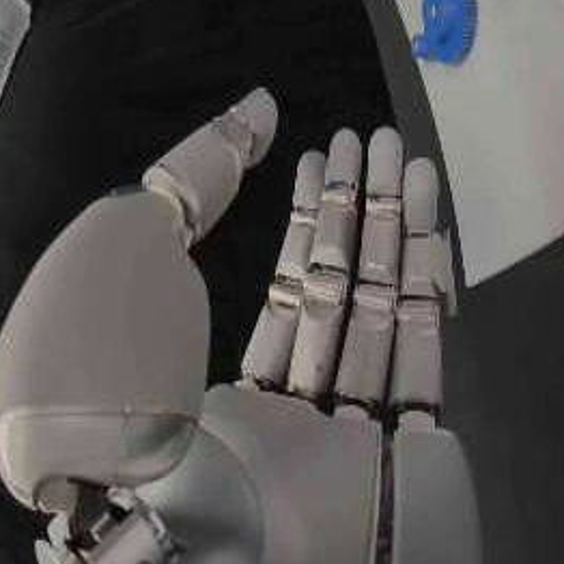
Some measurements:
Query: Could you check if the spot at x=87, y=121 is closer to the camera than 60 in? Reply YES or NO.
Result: YES
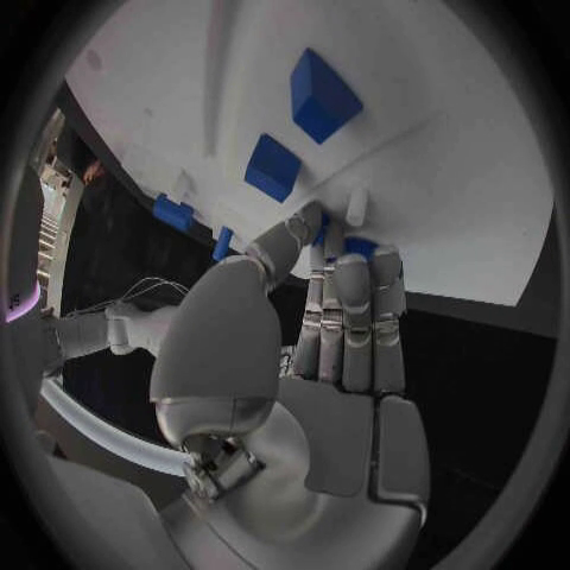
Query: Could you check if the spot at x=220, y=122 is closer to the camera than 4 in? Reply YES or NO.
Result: YES
